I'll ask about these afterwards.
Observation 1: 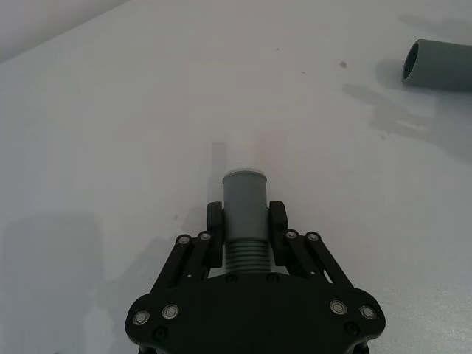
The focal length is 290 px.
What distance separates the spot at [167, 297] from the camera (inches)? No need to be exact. The distance from the camera to the spot at [167, 297] is 4 inches.
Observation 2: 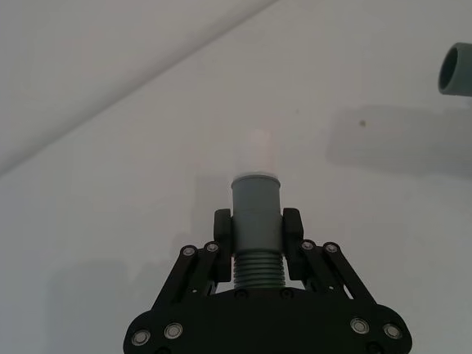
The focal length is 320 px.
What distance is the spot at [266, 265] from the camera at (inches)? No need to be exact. The distance from the camera to the spot at [266, 265] is 5 inches.
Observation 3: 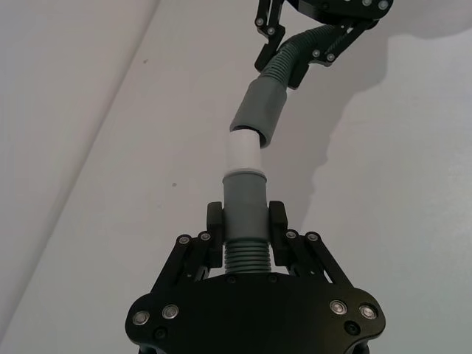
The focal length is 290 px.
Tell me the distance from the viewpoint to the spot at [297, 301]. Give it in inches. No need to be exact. The scene depth at the spot at [297, 301] is 4 inches.
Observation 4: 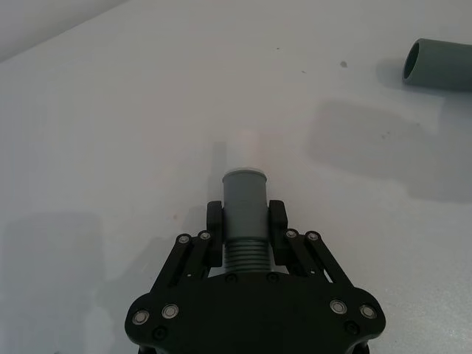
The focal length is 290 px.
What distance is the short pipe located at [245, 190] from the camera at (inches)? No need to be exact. Looking through the camera, the short pipe located at [245, 190] is about 6 inches away.
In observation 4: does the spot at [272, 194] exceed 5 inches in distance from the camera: Yes
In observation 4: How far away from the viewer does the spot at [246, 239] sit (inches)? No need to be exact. The distance from the camera to the spot at [246, 239] comes out to 6 inches.
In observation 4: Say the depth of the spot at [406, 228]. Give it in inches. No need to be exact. The depth of the spot at [406, 228] is 7 inches.
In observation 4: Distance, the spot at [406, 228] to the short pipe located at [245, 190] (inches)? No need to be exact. The direct distance between the spot at [406, 228] and the short pipe located at [245, 190] works out to 4 inches.
